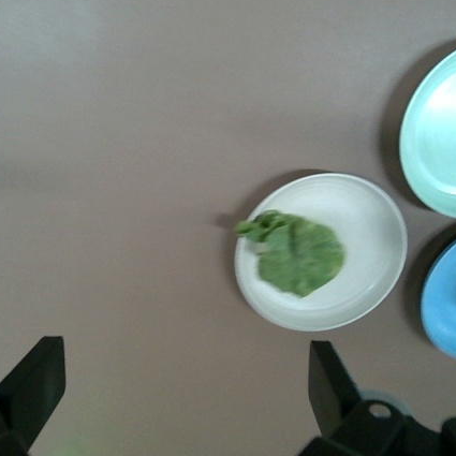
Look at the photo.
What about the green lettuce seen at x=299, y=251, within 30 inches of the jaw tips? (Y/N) Y
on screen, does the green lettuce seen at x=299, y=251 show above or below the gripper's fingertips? above
